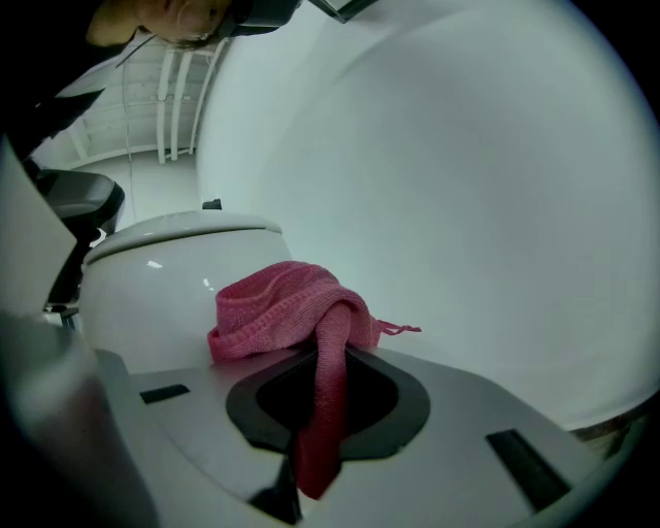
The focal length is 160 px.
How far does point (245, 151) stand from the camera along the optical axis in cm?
43.6

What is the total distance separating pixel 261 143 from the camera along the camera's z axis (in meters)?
0.364

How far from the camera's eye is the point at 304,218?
0.318 meters

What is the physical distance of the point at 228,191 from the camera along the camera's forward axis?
2.086 ft

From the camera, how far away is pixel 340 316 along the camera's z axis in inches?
4.00

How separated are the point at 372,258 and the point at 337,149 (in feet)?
0.617

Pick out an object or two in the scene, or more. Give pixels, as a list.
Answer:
- pink cloth [285,308]

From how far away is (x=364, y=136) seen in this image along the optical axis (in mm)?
186

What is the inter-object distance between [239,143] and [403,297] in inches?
29.07

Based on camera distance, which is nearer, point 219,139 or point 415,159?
point 415,159

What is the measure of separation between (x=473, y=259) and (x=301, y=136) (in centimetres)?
36.1

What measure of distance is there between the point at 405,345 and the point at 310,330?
207 mm

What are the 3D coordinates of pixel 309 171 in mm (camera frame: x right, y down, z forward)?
(-43, -182, 274)

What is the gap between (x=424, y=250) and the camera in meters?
0.179

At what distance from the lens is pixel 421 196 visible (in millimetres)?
165

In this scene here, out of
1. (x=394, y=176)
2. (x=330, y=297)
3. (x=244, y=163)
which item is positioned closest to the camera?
(x=330, y=297)

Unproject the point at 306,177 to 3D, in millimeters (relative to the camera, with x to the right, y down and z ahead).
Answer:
(-50, -175, 284)

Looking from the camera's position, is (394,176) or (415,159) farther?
(394,176)
